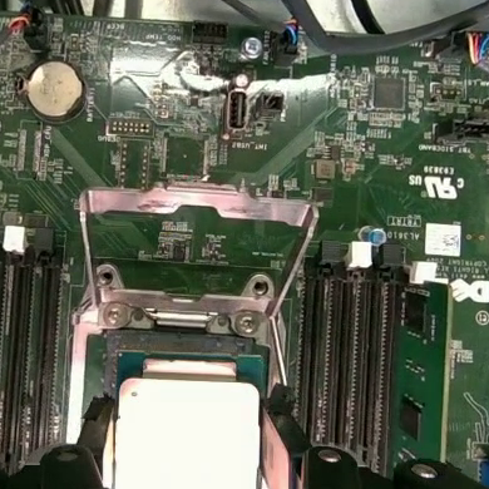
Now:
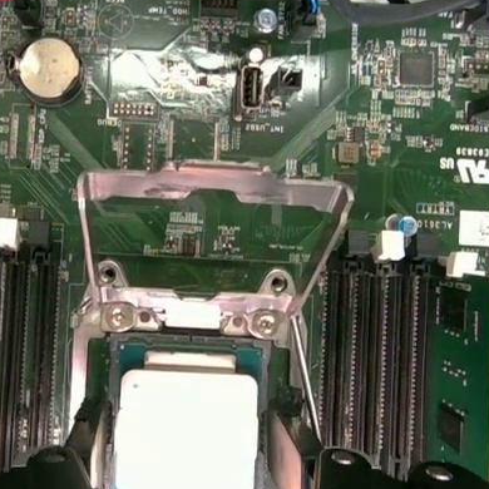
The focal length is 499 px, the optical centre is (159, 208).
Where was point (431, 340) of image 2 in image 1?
[397, 340]
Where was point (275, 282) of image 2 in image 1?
[257, 286]
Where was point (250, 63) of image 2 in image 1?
[236, 88]
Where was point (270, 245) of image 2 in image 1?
[253, 252]
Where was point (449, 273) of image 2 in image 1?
[412, 280]
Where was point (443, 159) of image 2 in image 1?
[412, 176]
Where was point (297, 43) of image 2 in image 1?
[281, 68]
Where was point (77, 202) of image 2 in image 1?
[78, 213]
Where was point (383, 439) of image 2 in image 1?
[353, 430]
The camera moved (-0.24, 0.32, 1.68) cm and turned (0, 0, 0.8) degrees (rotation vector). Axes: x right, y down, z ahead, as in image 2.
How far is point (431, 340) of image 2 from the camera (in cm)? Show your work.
Same point in image 1: (397, 340)
Lens distortion: small
Without the rotation = (397, 340) rotated by (0, 0, -0.8) degrees = (399, 337)
Disparity in x = 399 − 431 = -32 px
Pixels from centre = 399 − 159 = 240 px
Depth = (focal length × move right − pixels from centre × move ahead) ÷ disparity = (499 × (-0.24) − 240 × 1.68) ÷ (-32) = (-119.76 − 403.2) ÷ (-32) = -522.96 ÷ (-32) = 16.3 cm
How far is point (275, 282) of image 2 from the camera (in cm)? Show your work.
Same point in image 1: (257, 286)
Lens distortion: small
Without the rotation = (257, 286) rotated by (0, 0, -0.8) degrees = (258, 285)
Disparity in x = 258 − 275 = -17 px
Pixels from centre = 258 − 159 = 99 px
Depth = (focal length × move right − pixels from centre × move ahead) ÷ disparity = (499 × (-0.24) − 99 × 1.68) ÷ (-17) = (-119.76 − 166.32) ÷ (-17) = -286.08 ÷ (-17) = 16.8 cm
